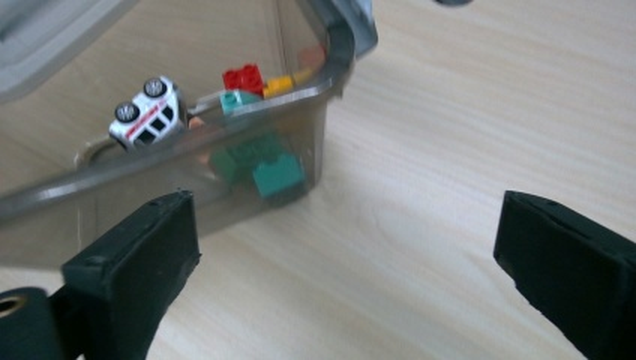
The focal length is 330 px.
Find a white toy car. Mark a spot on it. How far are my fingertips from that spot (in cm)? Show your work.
Where the fingertips would meet: at (343, 198), depth ~ 11.2 cm
White toy car: at (150, 117), depth ~ 24.3 cm
Forward = object depth - fingertip depth = 24.3 - 11.2 = 13.1 cm
Right of the fingertips ~ -13.4 cm
Down from the fingertips ~ -5.3 cm
Distance = sqrt(forward**2 + right**2 + down**2) = sqrt(13.1**2 + (-13.4)**2 + (-5.3)**2) = 19.5 cm
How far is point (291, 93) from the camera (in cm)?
13.0
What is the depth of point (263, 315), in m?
0.216
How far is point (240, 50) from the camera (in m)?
0.323
